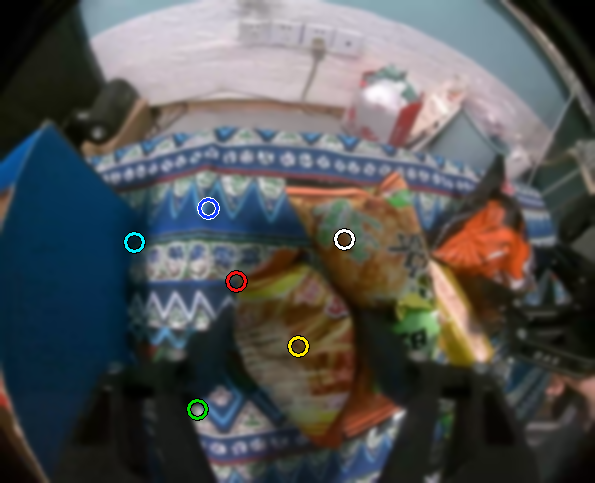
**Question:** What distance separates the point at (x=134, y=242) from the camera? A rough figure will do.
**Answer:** The range from the camera to the point at (x=134, y=242) is 5 in.

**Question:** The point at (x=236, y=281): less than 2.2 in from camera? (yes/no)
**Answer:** no

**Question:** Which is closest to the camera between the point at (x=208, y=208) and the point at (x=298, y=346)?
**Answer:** Of the point at (x=208, y=208) and the point at (x=298, y=346), the one in front from the camera's view is the point at (x=298, y=346).

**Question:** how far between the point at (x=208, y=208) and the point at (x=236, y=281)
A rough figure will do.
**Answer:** The segment joining the point at (x=208, y=208) and the point at (x=236, y=281) has a length of 2 in.

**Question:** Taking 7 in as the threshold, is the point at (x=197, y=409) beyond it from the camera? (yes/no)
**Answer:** no

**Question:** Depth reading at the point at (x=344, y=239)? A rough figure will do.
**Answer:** The range from the camera to the point at (x=344, y=239) is 4 in.

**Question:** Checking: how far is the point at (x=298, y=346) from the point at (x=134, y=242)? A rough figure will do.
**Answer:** distance from the point at (x=298, y=346) to the point at (x=134, y=242) is roughly 5 in

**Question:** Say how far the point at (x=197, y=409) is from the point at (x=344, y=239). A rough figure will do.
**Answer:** The direct distance between the point at (x=197, y=409) and the point at (x=344, y=239) works out to 5 in.

